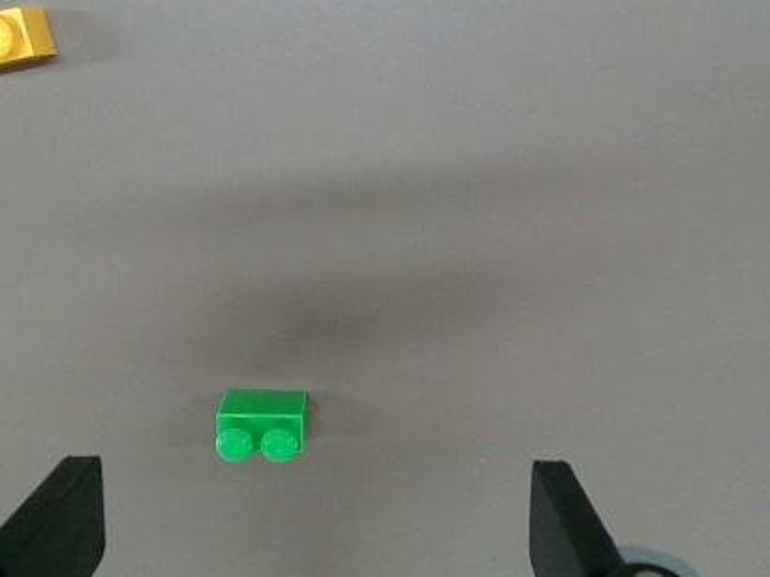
What's the camera's distance to the green brick? Answer in centimeters. No need to be exact.
Answer:
53
Is the green brick leftwards compared to the claw?
Answer:
yep
